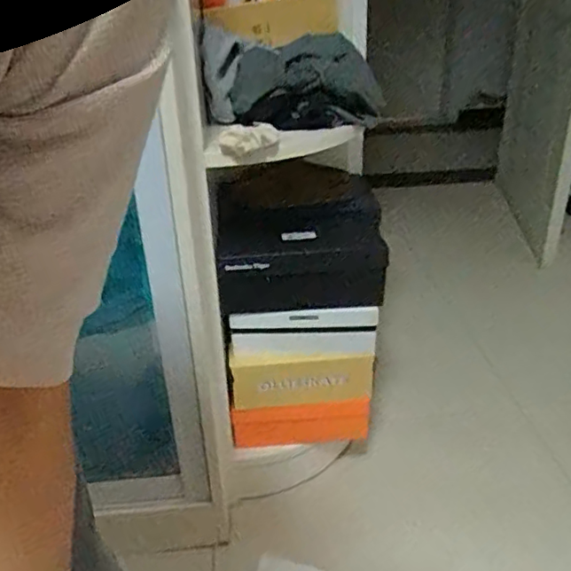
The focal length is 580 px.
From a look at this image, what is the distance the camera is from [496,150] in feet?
7.88

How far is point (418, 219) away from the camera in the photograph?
2293 millimetres

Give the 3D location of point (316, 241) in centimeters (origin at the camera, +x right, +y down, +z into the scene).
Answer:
(6.0, -8.4, 110.8)

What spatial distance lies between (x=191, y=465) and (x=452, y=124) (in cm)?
204.4

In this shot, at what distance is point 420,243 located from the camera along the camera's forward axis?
2.27 metres

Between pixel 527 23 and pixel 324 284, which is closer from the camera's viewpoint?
pixel 324 284

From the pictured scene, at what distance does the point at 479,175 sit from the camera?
2.45 metres

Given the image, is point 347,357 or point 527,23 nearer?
point 347,357

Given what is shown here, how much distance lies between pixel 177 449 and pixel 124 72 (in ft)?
2.92

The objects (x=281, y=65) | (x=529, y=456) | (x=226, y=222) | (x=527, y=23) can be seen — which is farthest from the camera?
(x=527, y=23)

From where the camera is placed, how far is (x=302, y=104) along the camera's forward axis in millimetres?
979

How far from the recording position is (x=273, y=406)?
3.943ft

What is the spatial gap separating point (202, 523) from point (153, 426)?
1.093 feet

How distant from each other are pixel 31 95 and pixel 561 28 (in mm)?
1980

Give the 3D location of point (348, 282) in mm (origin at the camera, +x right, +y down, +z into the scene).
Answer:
(117, -6, 1088)

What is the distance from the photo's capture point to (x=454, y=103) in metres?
2.59

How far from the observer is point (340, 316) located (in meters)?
1.09

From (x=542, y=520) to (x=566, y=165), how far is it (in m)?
1.19

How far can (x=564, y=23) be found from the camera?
1789 millimetres

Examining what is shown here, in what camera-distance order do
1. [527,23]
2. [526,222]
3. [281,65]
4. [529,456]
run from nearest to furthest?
[281,65] < [529,456] < [527,23] < [526,222]

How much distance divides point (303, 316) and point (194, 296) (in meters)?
0.25

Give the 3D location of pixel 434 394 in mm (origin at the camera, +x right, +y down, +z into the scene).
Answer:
(492, 360, 1928)

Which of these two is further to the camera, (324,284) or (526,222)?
(526,222)
